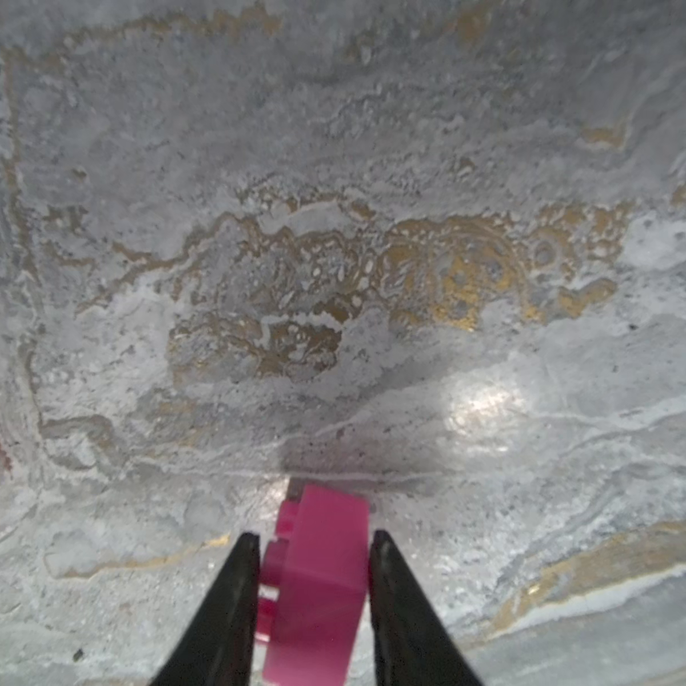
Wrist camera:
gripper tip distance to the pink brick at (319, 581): 1.5 cm
